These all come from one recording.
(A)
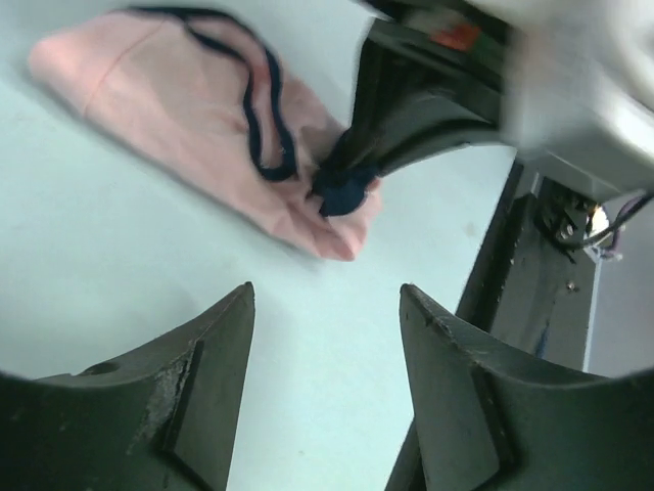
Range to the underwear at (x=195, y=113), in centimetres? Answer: 21.6 centimetres
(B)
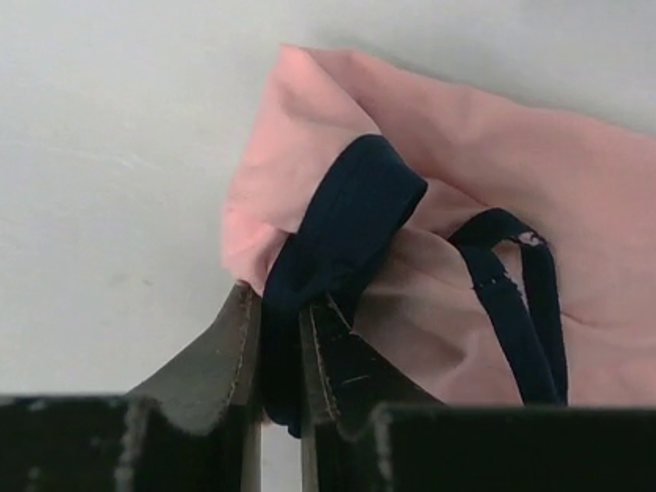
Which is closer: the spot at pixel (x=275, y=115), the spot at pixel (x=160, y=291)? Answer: the spot at pixel (x=275, y=115)
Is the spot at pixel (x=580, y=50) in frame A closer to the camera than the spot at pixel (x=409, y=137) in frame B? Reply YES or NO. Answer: YES
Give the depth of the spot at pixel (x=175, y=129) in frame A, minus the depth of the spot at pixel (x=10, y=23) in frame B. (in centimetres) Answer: 6.0 centimetres
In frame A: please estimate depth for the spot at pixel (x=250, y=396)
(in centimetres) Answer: 19.5 centimetres
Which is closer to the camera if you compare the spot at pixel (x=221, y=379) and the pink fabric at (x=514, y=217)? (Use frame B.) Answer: the spot at pixel (x=221, y=379)
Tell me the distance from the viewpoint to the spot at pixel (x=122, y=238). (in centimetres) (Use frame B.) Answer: 16.2 centimetres
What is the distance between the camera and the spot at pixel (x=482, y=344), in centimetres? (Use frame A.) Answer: 9.1 centimetres
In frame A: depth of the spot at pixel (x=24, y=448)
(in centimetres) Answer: 4.2 centimetres
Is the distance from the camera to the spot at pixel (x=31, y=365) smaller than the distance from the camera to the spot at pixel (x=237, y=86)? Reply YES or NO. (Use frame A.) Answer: YES
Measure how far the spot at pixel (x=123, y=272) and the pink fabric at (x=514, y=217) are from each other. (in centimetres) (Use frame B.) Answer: 10.2 centimetres
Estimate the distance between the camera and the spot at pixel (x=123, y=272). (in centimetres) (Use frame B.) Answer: 16.5 centimetres
